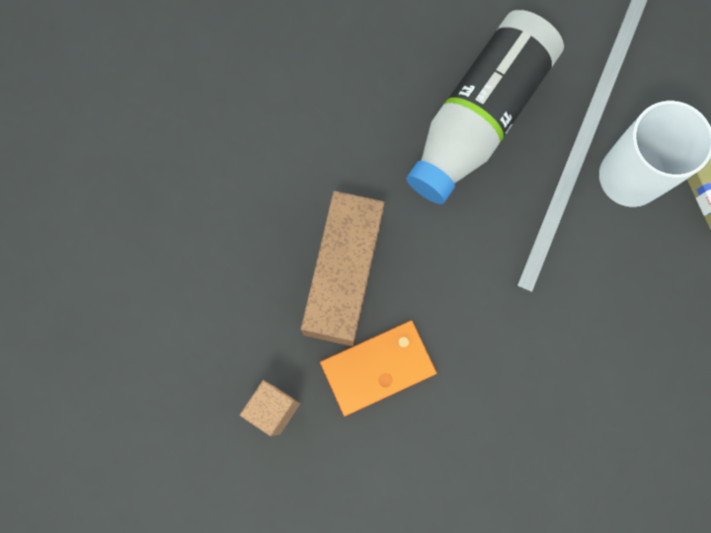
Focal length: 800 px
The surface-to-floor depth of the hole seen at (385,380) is 3 mm.
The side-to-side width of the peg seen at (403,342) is 6 mm.
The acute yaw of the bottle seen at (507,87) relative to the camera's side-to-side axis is 55 degrees.
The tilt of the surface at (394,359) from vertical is 90 degrees.
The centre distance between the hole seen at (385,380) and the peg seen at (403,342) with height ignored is 27 mm.
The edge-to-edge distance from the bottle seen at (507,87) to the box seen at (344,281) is 25 mm.
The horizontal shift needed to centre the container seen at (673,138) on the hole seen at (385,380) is 223 mm.
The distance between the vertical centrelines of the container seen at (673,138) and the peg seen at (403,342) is 199 mm.
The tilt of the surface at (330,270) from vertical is 90 degrees.
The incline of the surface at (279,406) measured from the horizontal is 0 degrees.
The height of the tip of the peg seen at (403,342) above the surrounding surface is 7 mm.
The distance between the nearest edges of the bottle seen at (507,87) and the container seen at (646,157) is 64 mm.
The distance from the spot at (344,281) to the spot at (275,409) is 94 mm.
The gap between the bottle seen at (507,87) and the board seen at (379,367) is 80 mm.
